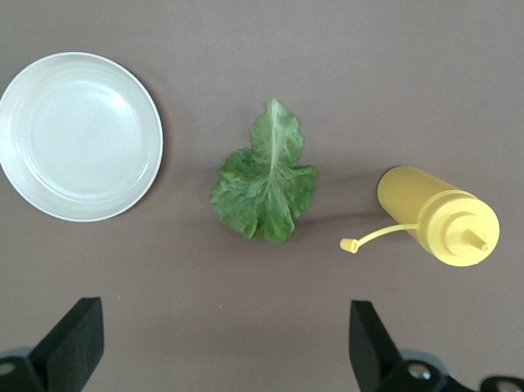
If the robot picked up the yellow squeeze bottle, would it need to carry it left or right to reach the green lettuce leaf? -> left
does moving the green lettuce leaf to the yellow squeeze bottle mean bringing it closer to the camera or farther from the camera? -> closer
